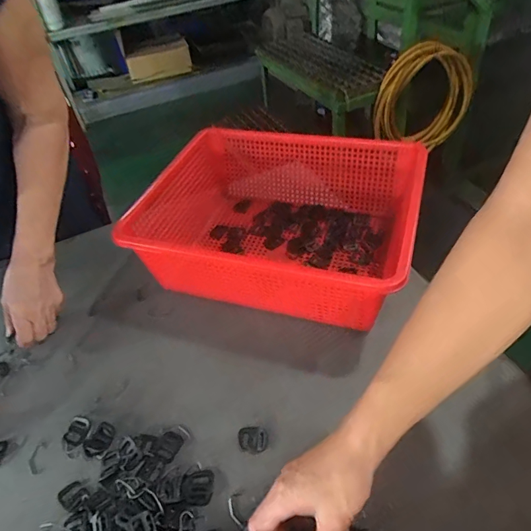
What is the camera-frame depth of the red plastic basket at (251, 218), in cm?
63.0
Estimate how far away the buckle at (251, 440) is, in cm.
46.7
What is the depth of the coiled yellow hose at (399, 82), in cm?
137.1
